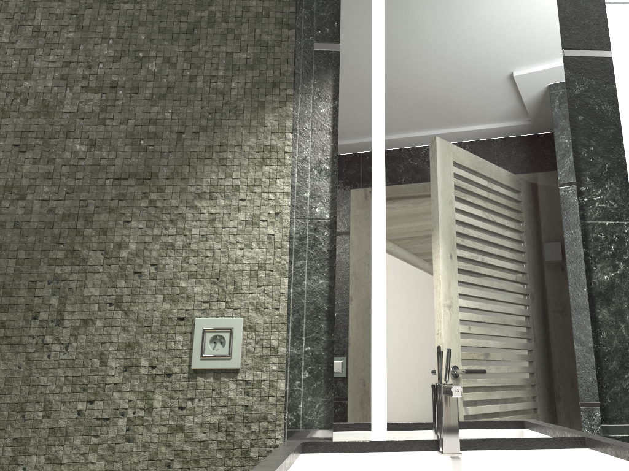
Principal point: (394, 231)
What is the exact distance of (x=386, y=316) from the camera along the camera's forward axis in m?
1.40

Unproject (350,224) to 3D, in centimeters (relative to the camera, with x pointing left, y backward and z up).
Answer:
(12, -146, 2)

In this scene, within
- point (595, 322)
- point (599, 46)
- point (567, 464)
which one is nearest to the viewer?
point (567, 464)

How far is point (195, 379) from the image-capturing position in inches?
54.0

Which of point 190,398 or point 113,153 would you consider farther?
point 113,153

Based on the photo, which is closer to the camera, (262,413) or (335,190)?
(262,413)

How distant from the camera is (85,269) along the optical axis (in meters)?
1.43

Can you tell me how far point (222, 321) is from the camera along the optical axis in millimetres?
1402

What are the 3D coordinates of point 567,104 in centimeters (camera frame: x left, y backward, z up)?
(-51, -160, 38)

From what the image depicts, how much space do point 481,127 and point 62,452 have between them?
1.38 m

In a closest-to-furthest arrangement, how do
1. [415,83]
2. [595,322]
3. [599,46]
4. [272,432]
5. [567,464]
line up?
[567,464] → [272,432] → [595,322] → [415,83] → [599,46]

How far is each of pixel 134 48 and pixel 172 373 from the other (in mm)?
967

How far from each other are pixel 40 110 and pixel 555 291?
5.03 feet

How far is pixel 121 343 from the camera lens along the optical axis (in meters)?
1.38

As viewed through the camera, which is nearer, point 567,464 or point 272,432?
point 567,464

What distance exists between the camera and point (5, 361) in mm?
1354

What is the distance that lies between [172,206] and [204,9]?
25.2 inches

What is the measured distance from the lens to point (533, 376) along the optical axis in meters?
1.38

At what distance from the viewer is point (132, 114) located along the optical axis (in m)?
1.55

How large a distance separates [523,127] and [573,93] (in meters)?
0.23

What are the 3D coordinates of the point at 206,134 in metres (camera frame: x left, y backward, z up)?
(0.54, -1.55, 0.28)

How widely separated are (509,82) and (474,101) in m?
0.13

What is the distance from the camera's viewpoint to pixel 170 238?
1.46 meters
